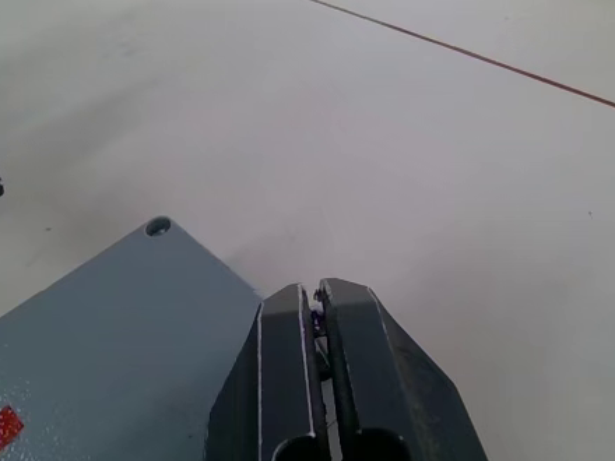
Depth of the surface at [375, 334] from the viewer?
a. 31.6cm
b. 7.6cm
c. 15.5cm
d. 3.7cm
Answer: b
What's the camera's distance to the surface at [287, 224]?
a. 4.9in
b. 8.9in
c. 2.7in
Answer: b
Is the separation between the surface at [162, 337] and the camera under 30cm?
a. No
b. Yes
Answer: b
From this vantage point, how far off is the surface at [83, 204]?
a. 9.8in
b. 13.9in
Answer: a
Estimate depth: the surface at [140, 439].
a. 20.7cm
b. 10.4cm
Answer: b
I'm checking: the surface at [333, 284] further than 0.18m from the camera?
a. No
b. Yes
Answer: a
